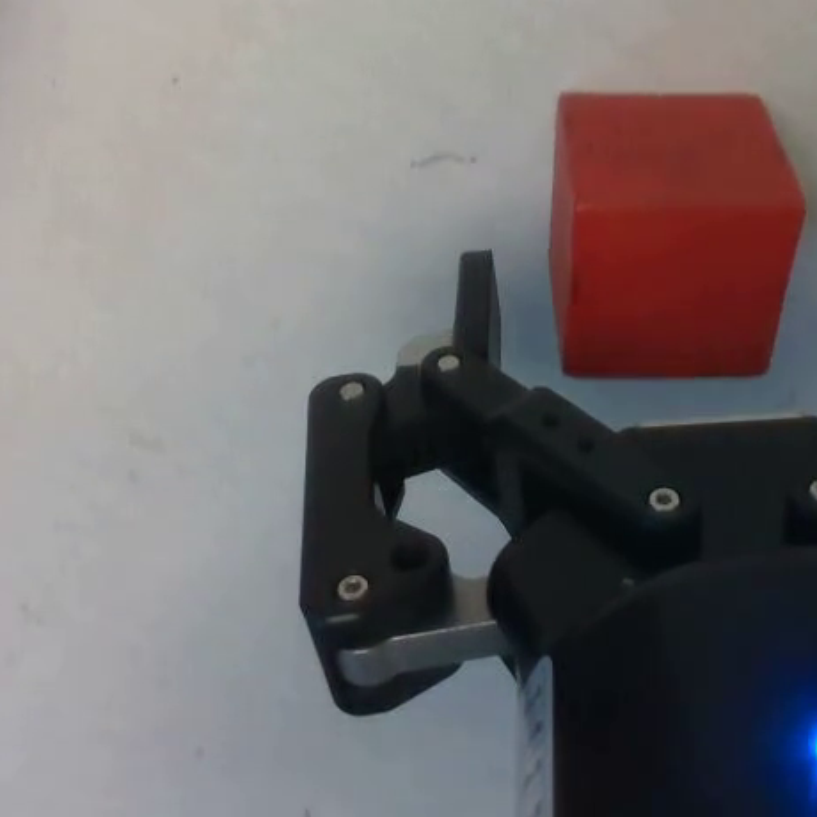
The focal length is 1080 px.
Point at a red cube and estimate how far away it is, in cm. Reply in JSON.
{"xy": [677, 190], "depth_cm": 22.6}
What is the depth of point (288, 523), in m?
0.351
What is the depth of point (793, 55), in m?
0.254
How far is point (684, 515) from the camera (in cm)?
13.3
